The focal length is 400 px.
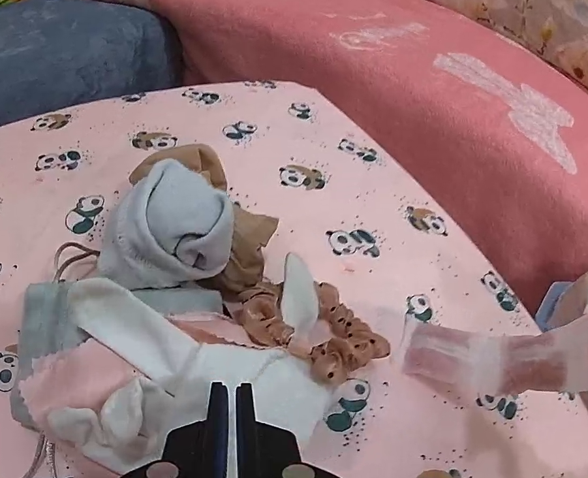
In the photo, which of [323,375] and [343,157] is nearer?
[323,375]

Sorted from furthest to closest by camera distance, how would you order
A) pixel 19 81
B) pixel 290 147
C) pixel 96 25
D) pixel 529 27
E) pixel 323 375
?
pixel 529 27 → pixel 96 25 → pixel 19 81 → pixel 290 147 → pixel 323 375

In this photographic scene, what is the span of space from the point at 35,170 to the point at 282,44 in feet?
1.10

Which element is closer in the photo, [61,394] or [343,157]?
[61,394]

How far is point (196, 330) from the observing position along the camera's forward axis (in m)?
0.15

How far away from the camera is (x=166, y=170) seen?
0.17m

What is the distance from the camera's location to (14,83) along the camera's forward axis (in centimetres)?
38.8

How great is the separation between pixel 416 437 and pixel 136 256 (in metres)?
0.16

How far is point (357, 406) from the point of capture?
186mm

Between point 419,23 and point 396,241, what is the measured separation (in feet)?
1.73

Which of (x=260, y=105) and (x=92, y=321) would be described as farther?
(x=260, y=105)

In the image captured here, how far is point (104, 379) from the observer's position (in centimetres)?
13.2

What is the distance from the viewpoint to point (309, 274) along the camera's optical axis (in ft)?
0.63

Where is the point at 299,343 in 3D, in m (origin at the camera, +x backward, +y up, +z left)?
(-0.173, -0.046, -0.003)

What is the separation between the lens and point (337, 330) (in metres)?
0.19

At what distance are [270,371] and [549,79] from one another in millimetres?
834

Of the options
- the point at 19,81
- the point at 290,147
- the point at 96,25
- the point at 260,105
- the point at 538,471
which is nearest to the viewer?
the point at 538,471

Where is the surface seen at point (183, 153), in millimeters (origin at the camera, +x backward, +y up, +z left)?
(-215, 49, 60)

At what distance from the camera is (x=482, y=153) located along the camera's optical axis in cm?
38.5

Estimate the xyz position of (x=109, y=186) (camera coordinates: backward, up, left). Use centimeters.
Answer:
(-24.5, 3.8, 12.0)

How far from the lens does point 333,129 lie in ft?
1.18

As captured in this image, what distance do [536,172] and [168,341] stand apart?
1.283ft

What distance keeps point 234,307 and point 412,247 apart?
15.2cm
